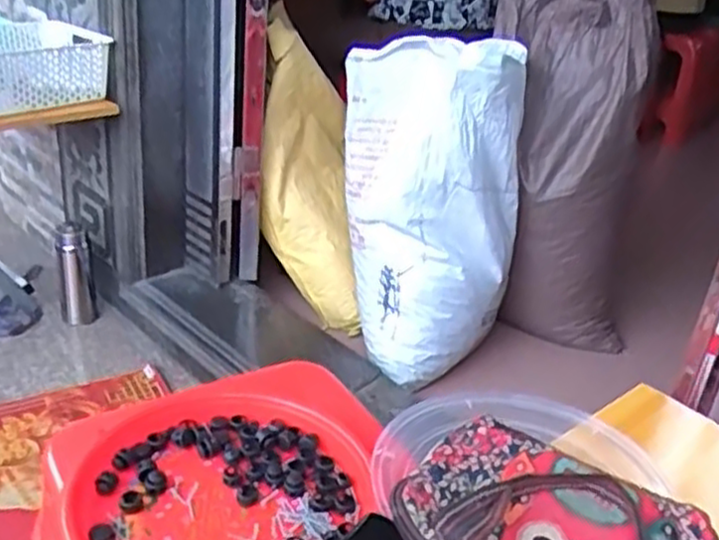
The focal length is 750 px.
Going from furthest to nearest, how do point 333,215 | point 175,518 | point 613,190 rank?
point 333,215 > point 613,190 > point 175,518

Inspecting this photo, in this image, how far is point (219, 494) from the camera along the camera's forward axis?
1.990ft

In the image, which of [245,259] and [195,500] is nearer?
[195,500]

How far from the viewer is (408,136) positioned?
1.48 m

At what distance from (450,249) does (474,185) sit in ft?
0.45

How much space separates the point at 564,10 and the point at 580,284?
57.4 centimetres

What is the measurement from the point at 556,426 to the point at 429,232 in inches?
32.66

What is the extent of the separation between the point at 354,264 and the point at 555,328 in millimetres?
482

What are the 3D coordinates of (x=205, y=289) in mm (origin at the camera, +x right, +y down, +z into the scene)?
(-339, 43, 1657)

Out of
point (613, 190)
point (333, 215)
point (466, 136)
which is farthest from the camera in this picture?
point (333, 215)

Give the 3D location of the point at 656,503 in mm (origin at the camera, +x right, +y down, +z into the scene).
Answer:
(204, 160, 517)

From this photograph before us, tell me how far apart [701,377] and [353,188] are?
0.88 meters

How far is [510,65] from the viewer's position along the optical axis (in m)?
1.36

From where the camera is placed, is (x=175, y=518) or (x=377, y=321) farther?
(x=377, y=321)

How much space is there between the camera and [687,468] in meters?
0.88

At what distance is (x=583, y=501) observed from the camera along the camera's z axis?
51.2 cm

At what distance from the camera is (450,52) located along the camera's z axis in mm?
1413

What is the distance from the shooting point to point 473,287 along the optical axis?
4.995 ft

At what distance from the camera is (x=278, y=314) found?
158.7 cm

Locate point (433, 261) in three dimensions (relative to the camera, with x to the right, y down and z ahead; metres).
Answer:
(0.146, -0.017, 1.485)

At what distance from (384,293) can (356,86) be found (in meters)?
0.43

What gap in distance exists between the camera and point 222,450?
2.119ft

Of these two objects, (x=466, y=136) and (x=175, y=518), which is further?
(x=466, y=136)
